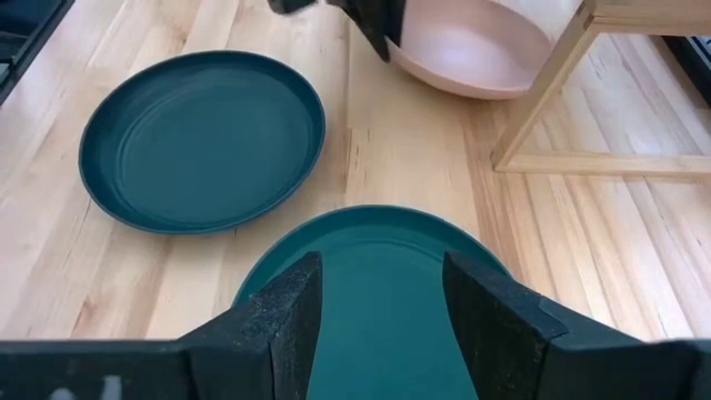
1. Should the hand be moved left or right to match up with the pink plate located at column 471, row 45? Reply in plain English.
Right, no doubt.
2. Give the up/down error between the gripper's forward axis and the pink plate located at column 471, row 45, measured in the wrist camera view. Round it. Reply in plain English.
You need 8 cm up.
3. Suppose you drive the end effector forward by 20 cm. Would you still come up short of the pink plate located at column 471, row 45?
yes
